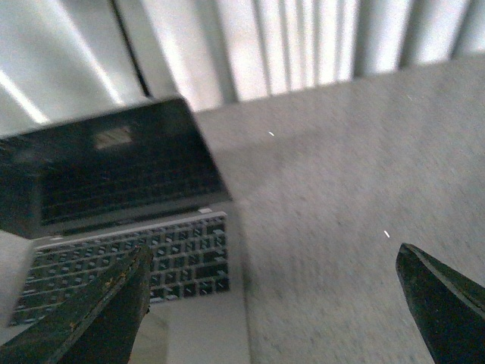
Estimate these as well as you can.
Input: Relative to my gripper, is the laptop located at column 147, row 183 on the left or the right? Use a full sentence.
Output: The laptop located at column 147, row 183 lies to the gripper's left.
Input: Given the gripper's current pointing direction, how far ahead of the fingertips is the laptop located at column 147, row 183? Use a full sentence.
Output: The gripper's remaining advance to be level with the laptop located at column 147, row 183 is 0.221 m.
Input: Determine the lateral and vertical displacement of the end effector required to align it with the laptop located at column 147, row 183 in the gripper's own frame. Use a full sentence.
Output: The alignment correction needed for the laptop located at column 147, row 183 in the gripper's own frame is 0.117 m left and 0.100 m down.
